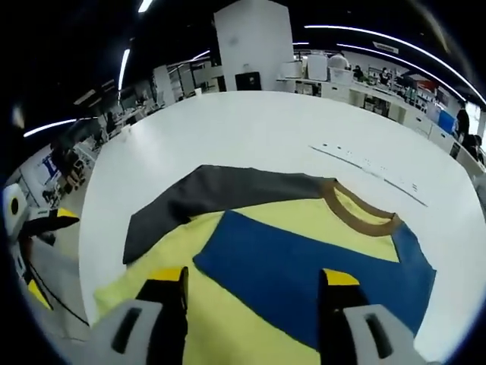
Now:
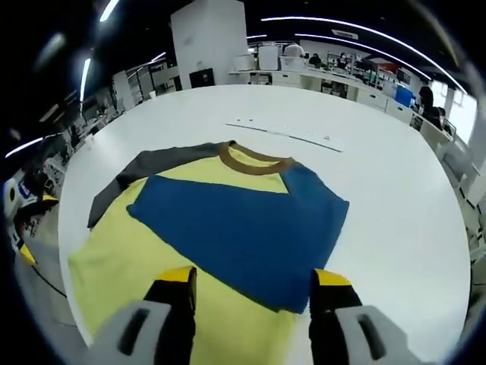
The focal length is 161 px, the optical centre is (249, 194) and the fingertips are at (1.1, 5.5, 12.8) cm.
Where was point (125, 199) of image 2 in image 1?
[185, 239]
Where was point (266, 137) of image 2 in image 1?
[363, 177]
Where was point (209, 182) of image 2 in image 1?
[318, 240]
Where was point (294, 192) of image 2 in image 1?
[403, 261]
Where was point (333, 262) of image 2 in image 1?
[419, 337]
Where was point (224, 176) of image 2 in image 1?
[337, 233]
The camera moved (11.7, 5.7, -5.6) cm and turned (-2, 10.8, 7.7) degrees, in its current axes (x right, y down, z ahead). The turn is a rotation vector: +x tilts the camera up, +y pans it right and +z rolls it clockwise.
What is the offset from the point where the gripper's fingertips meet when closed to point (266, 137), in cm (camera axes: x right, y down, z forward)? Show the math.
Match in image 1: (363, 177)
Lens distortion: too large to triangulate
Depth by eye ≈ 32.6 cm
Right of the camera ≈ 3.5 cm
Down from the camera ≈ -12.3 cm
From the fingertips = (right, down, depth) − fingertips = (3.5, -12.3, 32.6) − (1.1, 5.5, 12.8) = (2.4, -17.8, 19.8) cm
Between the fingers? no
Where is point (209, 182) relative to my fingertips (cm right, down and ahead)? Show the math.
Match in image 1: (318, 240)
Lens distortion: too large to triangulate
Depth by eye ≈ 23.0 cm
Right of the camera ≈ -6.0 cm
Down from the camera ≈ -1.7 cm
From the fingertips = (right, down, depth) − fingertips = (-6.0, -1.7, 23.0) − (1.1, 5.5, 12.8) = (-7.1, -7.2, 10.2) cm
Between the fingers? no
